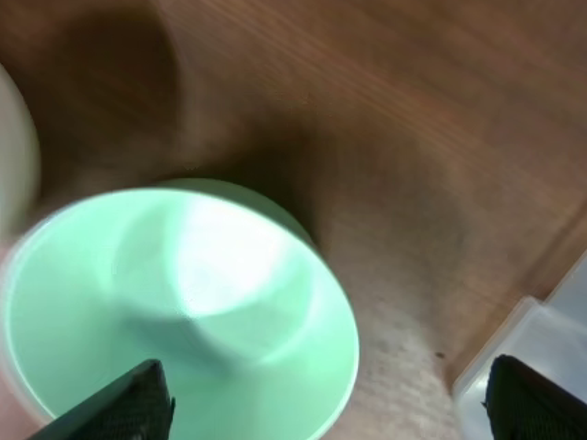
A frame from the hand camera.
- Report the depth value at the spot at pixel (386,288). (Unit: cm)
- 19.3 cm or so.
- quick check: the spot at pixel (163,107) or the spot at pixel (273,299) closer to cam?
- Looks like the spot at pixel (163,107).
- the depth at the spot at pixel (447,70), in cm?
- Close to 15.7 cm.
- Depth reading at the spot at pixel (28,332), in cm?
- It's 16.4 cm away.
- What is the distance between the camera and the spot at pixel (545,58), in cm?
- 15.3 cm from the camera.
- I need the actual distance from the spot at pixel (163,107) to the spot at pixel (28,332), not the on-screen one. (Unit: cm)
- It comes to 9.3 cm.
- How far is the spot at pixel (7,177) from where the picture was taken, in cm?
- Maybe 16.6 cm.
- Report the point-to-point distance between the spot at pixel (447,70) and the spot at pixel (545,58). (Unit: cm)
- approx 3.5 cm
